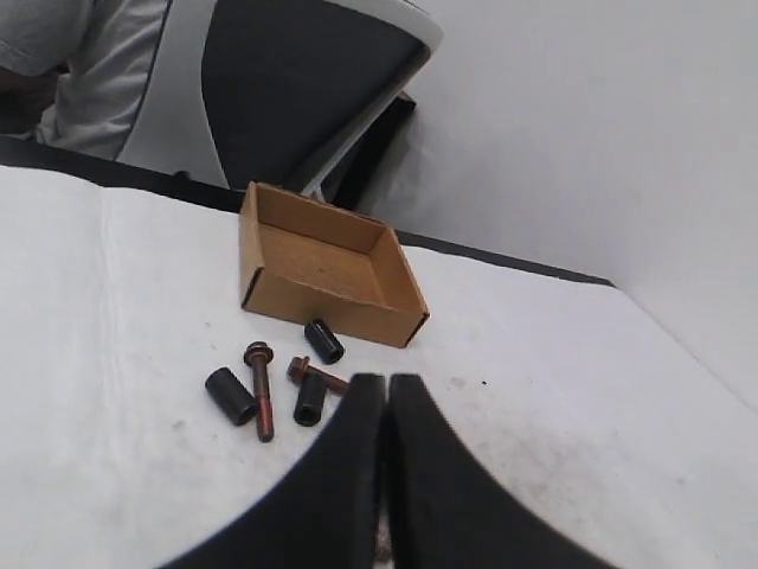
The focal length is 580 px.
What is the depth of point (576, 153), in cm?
104.0
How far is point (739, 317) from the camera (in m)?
0.788
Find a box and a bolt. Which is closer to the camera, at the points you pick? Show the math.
Box: pixel (316, 260), depth ≈ 57.2 cm
Bolt: pixel (258, 355), depth ≈ 39.7 cm
Compare the depths: 39.7 < 57.2
Closer: bolt
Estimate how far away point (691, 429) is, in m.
0.640
